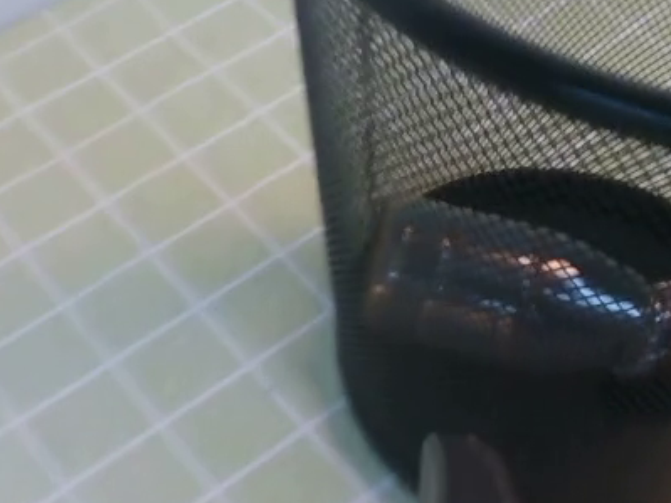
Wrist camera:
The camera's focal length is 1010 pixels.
Find the depth of the point at (638, 37). (in inches)
Answer: 19.9
How far does the camera sit from the point at (278, 93) (inches)?
Answer: 21.4
Give me the range from the camera to the point at (246, 411). (in inches)
Answer: 17.0
Compare the point at (192, 31) with the point at (187, 291): which one is closer to the camera?
Answer: point at (187, 291)
Range to the point at (86, 280) (inches)?
Answer: 18.6
Estimate how far from the lens the point at (229, 407) is. (in inches)
Answer: 17.0
